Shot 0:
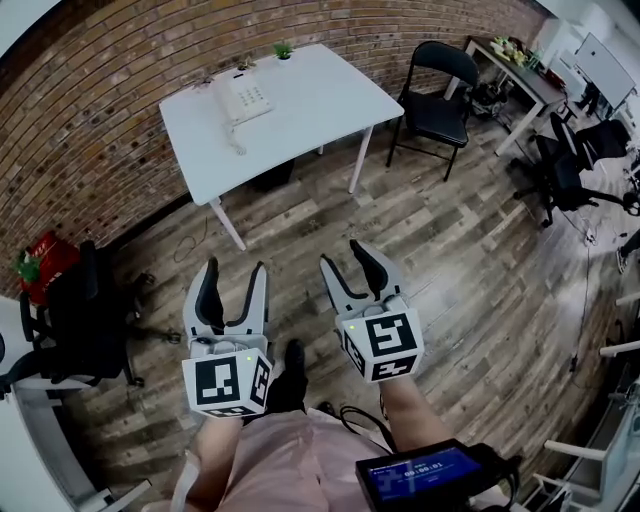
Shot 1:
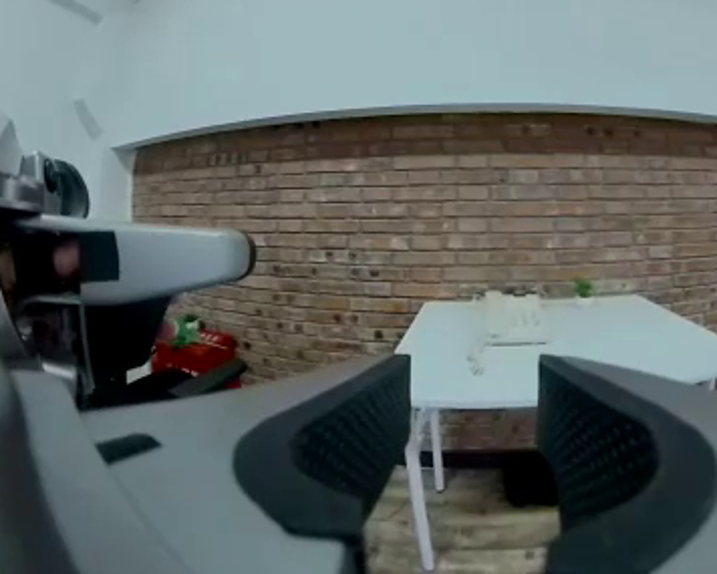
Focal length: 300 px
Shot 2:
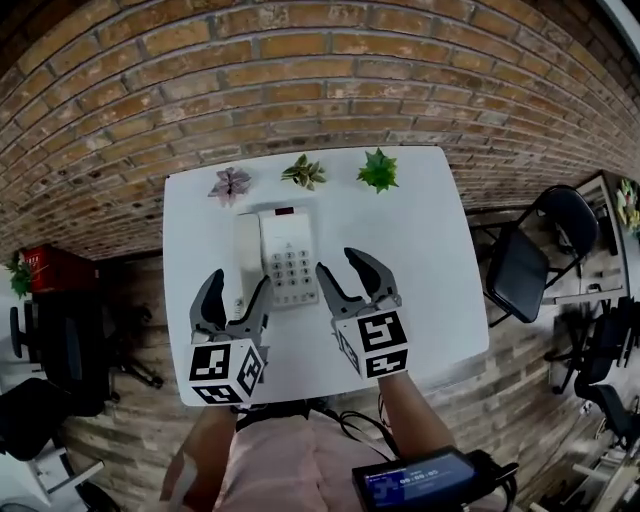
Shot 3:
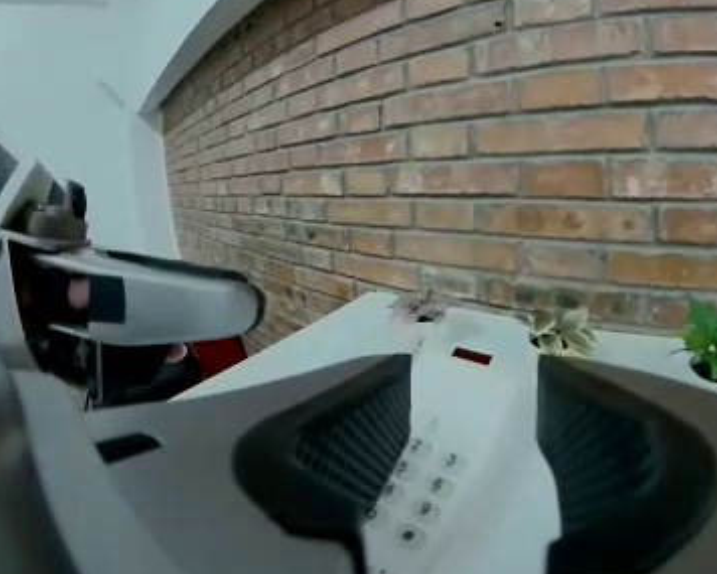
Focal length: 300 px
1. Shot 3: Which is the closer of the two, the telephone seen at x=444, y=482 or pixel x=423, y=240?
The telephone seen at x=444, y=482
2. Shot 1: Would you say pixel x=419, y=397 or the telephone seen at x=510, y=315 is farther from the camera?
The telephone seen at x=510, y=315
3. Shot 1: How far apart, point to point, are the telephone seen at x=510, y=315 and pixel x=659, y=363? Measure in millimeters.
374 millimeters
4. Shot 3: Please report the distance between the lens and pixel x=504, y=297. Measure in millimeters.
419 millimeters
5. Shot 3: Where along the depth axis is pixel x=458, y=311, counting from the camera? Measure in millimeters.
480 millimeters
